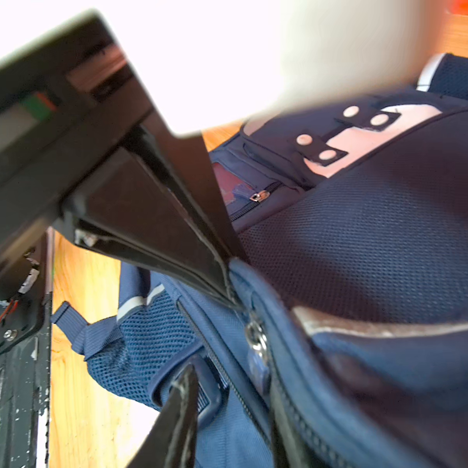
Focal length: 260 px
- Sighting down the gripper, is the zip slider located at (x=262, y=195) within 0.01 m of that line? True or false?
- False.
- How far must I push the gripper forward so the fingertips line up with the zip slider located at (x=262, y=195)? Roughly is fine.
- 14 cm.
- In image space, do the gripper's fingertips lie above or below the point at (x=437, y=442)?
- Above.
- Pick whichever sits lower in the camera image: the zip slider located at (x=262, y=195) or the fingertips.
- The fingertips.
